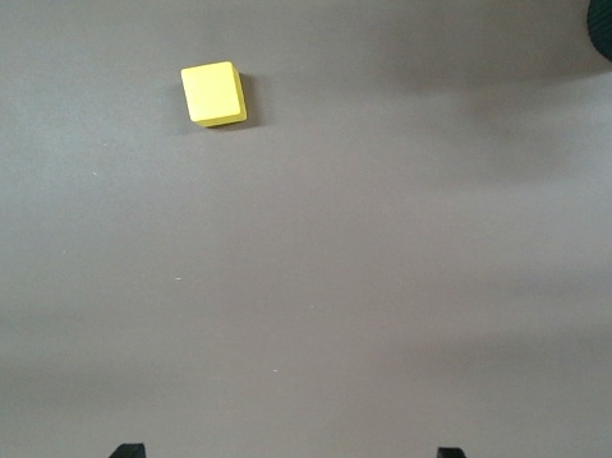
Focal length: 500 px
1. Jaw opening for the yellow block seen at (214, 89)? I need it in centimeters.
5.4
